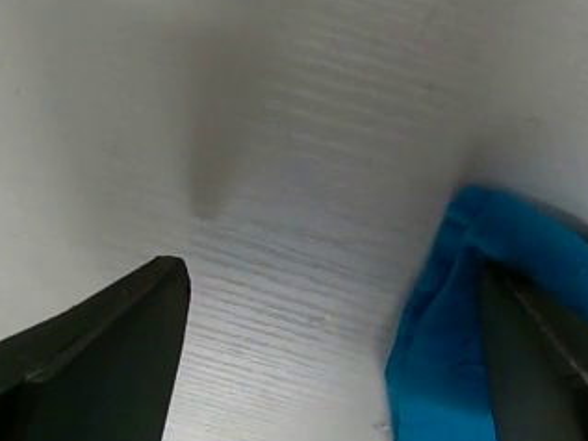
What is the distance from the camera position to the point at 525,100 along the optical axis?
11.8 centimetres

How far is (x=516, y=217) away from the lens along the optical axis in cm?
13.3

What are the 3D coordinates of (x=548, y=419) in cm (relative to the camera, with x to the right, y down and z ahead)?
(3.3, 2.6, 9.4)

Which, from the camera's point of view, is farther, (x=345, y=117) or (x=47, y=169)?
(x=47, y=169)

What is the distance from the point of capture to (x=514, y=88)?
0.117m

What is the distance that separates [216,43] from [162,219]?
0.047 m

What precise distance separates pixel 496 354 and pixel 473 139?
3.9 cm

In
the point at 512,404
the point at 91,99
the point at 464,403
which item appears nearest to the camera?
the point at 512,404

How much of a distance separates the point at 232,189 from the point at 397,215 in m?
0.033

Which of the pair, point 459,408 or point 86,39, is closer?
point 86,39

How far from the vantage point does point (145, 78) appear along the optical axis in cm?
13.1

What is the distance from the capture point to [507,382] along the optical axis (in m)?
0.121

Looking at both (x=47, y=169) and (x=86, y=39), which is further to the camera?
(x=47, y=169)

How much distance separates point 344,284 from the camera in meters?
0.160

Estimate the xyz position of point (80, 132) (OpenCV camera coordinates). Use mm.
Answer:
(-41, -17, 143)

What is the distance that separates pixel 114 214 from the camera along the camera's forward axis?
15.8 cm

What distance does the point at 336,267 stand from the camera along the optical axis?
157 mm

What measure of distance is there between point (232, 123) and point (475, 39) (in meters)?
0.047

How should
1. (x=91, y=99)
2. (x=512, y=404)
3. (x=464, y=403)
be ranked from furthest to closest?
(x=464, y=403), (x=91, y=99), (x=512, y=404)

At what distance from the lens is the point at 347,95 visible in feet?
0.408

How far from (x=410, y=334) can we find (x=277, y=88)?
0.067 m

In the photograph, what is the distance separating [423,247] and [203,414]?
0.097m

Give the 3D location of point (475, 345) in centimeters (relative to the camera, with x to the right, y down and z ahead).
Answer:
(3.9, 2.7, 15.5)
